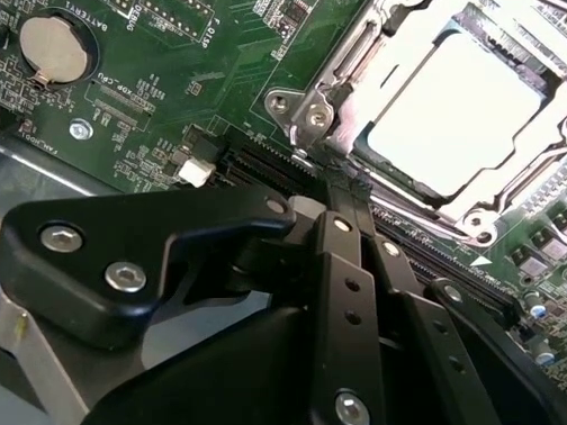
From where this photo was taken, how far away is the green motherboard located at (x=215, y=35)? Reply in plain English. Somewhere near 138 millimetres.
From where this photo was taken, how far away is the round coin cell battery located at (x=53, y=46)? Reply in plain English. Somewhere near 136 millimetres.
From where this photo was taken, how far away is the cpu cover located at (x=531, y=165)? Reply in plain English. Somewhere near 148 millimetres.
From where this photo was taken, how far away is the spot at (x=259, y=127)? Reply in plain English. Somewhere near 152 millimetres.
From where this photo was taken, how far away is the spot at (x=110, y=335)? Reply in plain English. Somewhere near 70 millimetres.
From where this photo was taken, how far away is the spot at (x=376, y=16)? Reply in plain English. Somewhere near 126 millimetres.
